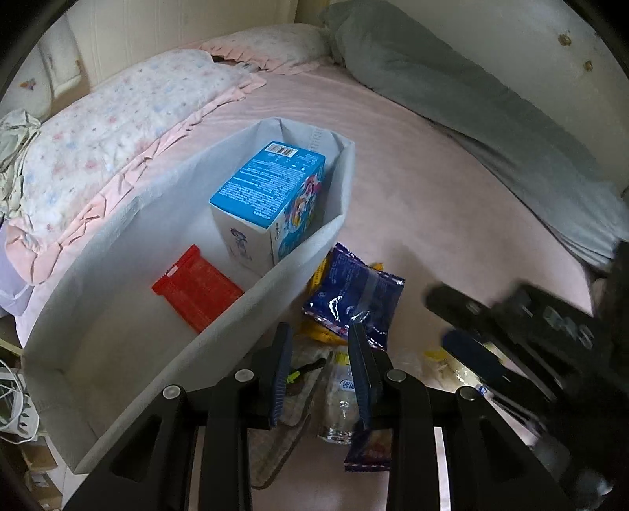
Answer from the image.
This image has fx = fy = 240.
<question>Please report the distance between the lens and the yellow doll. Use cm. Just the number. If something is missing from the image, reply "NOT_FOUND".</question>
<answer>NOT_FOUND</answer>
<question>Do you see a glossy dark-blue pouch anywhere? Yes or no?</question>
<answer>Yes</answer>
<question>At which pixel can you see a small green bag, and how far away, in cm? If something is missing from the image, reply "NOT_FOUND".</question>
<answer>NOT_FOUND</answer>
<question>Estimate the camera's range to the pink bedsheet at (452,189). Use cm. Just the number. If something is missing from the image, reply "NOT_FOUND".</question>
<answer>38.0</answer>
<question>Where in the image do you see a flat red packet, and how far from the camera (in cm)? If something is missing from the image, reply "NOT_FOUND".</question>
<answer>(197,291), 21.1 cm</answer>
